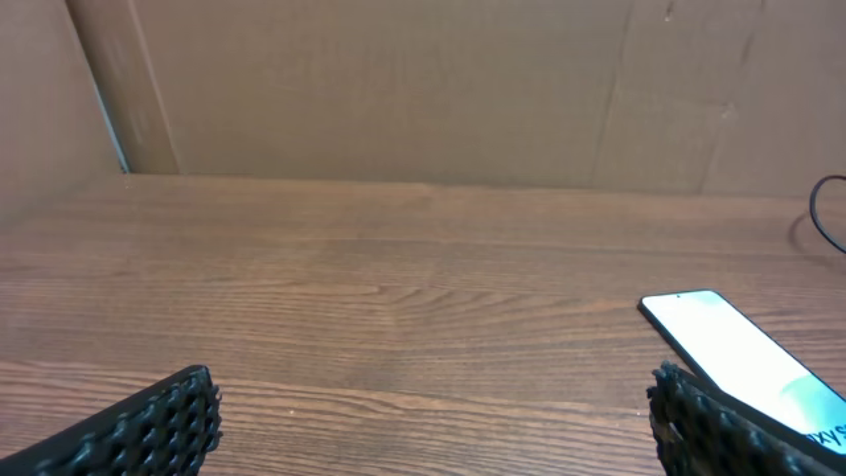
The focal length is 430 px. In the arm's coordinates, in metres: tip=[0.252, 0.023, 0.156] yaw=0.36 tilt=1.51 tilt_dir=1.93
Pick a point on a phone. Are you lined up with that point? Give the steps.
Phone: at (730, 352)
Spot straight below the gripper: below the picture
Gap right in the picture ≈ 0.233 m
Gap up in the picture ≈ 0.169 m
Picture right, in the arm's axes = (cos(yaw), sin(yaw)) = (cos(0.36), sin(0.36)) = (0.936, 0.352)
Picture up, in the arm's axes = (-sin(yaw), cos(yaw)) = (-0.352, 0.936)
Move = gap right * picture right + gap up * picture up = 0.233 * (0.936, 0.352) + 0.169 * (-0.352, 0.936) = (0.159, 0.240) m
New position = tip + move = (0.252, 0.023) + (0.159, 0.240) = (0.411, 0.263) m
Distance to move = sqrt(0.159^2 + 0.240^2) = 0.288 m
Lined up (within 0.02 m)? 0.288 >= 0.02, so no
